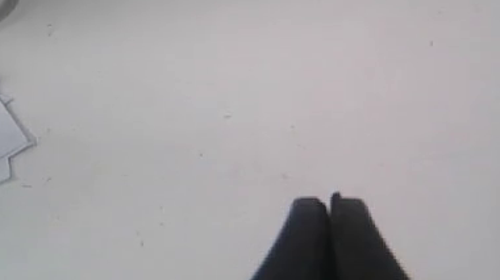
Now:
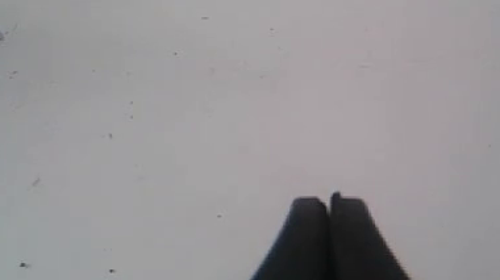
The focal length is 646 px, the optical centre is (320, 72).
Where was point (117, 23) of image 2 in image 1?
[144, 124]
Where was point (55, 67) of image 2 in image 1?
[87, 173]
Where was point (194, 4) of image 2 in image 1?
[216, 103]
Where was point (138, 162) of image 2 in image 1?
[168, 272]
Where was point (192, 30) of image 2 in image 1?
[216, 130]
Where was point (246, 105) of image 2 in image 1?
[270, 209]
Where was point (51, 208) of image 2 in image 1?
out of view
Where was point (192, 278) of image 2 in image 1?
out of view
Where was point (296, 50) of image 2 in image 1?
[316, 149]
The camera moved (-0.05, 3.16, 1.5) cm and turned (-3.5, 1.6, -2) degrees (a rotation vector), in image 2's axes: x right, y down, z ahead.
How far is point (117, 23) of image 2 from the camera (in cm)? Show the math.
In image 1: (144, 124)
Lens distortion: small
With the camera's turn undone = (144, 124) rotated by (3.5, -1.6, 2) degrees = (124, 78)
Parallax in y = 78 - 23 = 55 px
Pixels from centre = 78 - 72 = 6 px
Depth = (focal length · move down - pixels from centre · move ahead) / parallax = (646 · 3.16 - 6 · 1.5) / 55 = (2041.36 - 9) / 55 = 2032.36 / 55 = 37.0 cm
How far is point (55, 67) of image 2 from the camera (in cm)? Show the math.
In image 1: (87, 173)
Lens distortion: small
With the camera's turn undone = (87, 173) rotated by (3.5, -1.6, 2) degrees = (65, 125)
Parallax in y = 125 - 67 = 58 px
Pixels from centre = 125 - 72 = 53 px
Depth = (focal length · move down - pixels from centre · move ahead) / parallax = (646 · 3.16 - 53 · 1.5) / 58 = (2041.36 - 79.5) / 58 = 1961.86 / 58 = 33.8 cm
